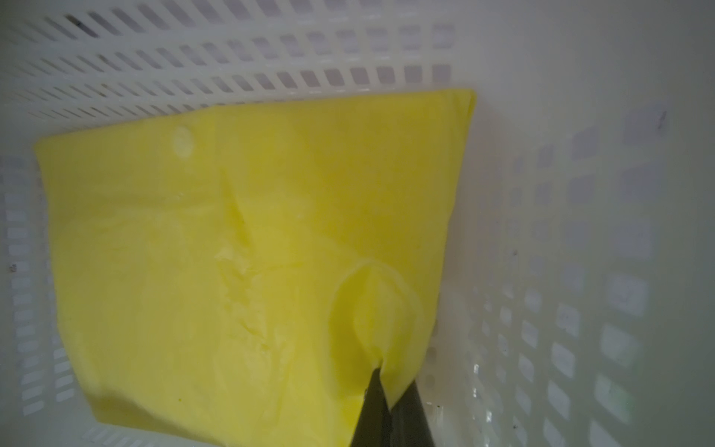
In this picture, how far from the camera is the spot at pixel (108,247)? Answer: About 141 millimetres.
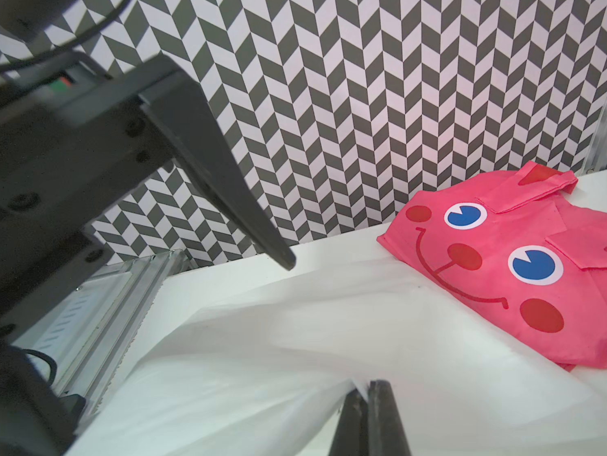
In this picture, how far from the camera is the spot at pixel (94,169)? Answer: About 115 millimetres.
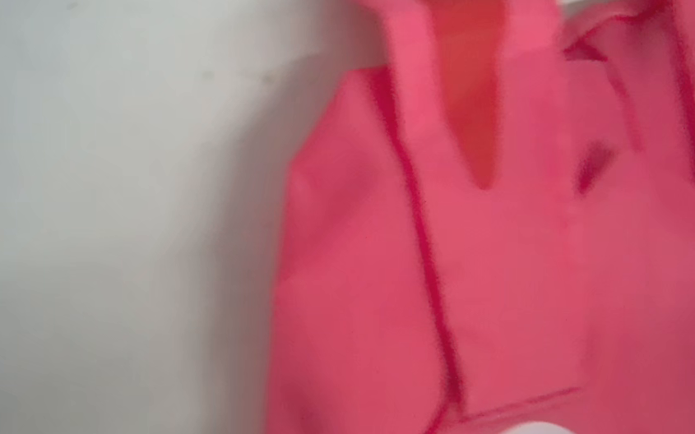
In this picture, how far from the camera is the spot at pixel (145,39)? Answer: About 158 millimetres.
